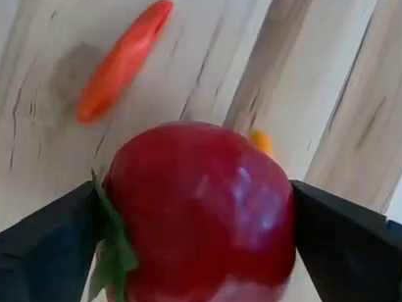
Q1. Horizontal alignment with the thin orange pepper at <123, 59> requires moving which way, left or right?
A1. Left, that's it.

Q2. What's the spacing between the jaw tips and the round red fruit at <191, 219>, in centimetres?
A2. I'd put it at 3.2 cm.

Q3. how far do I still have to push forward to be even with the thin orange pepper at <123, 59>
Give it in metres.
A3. That'd be 0.030 m.

